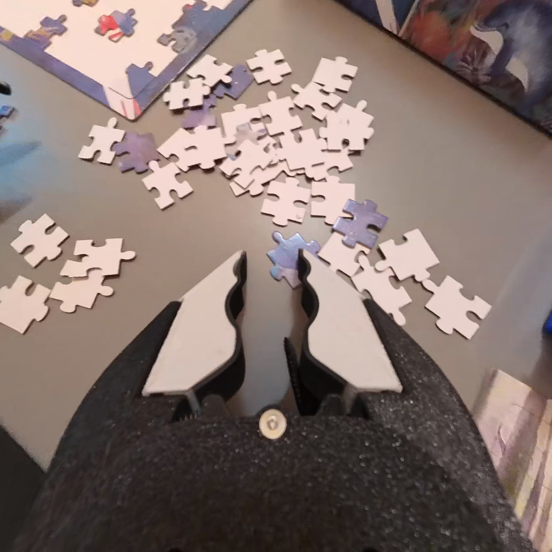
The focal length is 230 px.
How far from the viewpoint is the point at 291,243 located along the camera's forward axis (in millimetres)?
162

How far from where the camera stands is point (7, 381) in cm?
14.5

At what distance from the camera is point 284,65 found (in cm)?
19.9

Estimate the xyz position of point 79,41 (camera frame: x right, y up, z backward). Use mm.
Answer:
(-180, 215, -212)

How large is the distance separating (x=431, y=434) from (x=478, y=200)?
183 millimetres

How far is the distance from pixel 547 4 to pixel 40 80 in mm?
381

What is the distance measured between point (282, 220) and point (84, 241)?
0.140 m

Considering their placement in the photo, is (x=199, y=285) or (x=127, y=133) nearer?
(x=199, y=285)

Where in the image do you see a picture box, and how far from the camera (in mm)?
[477,59], 179 mm

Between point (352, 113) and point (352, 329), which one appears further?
point (352, 113)

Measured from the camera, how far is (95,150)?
182 mm

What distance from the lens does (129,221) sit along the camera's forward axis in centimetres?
16.9

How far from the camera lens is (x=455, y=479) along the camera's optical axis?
46 millimetres

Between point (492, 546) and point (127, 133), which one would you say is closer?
point (492, 546)

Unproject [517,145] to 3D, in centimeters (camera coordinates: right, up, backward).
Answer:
(18.4, 10.0, -17.7)

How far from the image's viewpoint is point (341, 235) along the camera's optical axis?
16.2 cm

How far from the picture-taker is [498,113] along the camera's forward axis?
0.184 metres

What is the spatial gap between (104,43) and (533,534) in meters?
0.457
